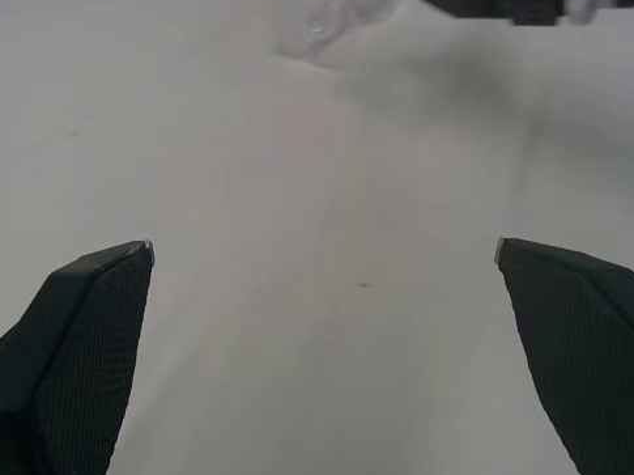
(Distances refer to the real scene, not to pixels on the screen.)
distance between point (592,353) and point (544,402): 17 mm
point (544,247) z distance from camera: 95 mm
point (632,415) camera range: 69 mm
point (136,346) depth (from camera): 92 mm
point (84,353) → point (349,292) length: 195 mm
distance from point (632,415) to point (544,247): 33 mm
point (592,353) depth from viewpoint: 76 mm
